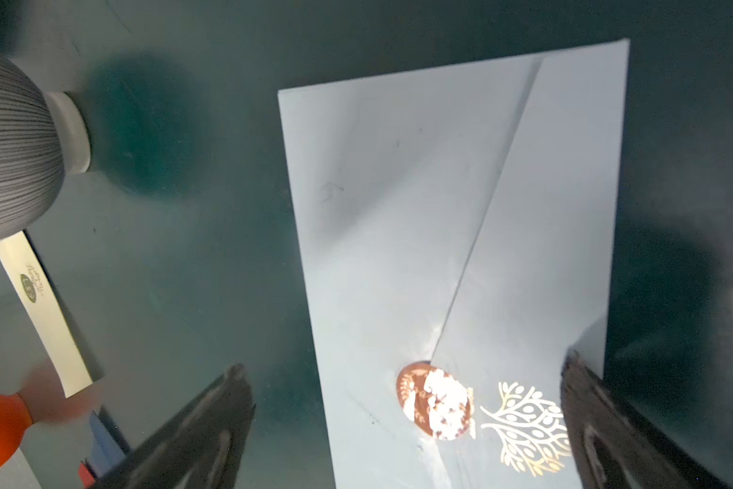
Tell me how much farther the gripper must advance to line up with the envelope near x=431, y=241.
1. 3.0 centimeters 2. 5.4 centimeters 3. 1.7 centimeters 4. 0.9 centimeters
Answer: 1.
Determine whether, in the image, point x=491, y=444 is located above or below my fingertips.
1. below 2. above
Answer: 1.
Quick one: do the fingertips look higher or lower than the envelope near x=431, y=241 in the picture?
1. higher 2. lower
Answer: 2.
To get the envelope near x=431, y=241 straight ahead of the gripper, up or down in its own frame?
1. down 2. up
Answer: 2.
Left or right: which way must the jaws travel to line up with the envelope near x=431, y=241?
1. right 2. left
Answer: 1.
